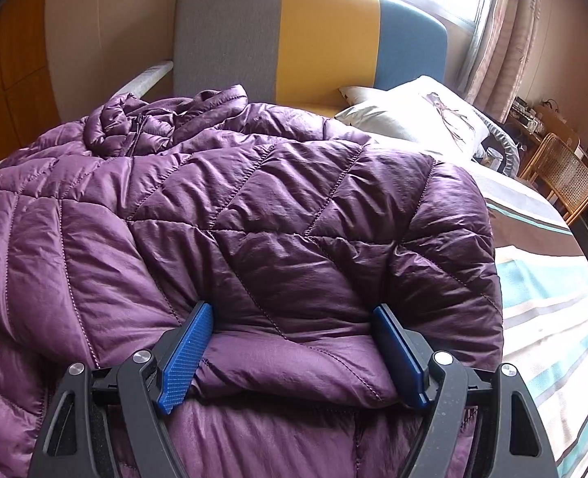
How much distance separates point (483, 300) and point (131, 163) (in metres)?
0.221

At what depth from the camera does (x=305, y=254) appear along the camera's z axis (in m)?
0.115

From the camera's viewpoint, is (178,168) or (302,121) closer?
(178,168)

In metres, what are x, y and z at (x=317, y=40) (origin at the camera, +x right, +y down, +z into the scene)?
(0.081, -0.686, 0.668)

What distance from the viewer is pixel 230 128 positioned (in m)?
0.178

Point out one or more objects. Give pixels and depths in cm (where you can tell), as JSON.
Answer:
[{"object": "purple quilted jacket", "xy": [228, 215], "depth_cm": 12.0}, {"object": "striped bed", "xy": [555, 318]}, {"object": "headboard", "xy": [314, 36], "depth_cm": 65.7}]

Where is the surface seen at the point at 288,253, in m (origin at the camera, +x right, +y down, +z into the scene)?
(-0.002, 0.007, 0.115)

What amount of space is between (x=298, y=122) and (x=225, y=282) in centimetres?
13.8

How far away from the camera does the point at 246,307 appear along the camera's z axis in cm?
11.0

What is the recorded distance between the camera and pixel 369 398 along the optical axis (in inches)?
3.00

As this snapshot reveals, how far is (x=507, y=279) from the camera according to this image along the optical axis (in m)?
0.149

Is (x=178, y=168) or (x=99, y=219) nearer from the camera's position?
(x=99, y=219)

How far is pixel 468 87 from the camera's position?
0.907 meters

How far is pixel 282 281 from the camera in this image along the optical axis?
110 mm

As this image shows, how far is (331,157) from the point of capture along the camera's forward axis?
144 millimetres

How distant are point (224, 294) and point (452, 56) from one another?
1571mm

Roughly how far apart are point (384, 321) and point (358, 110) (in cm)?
54.4
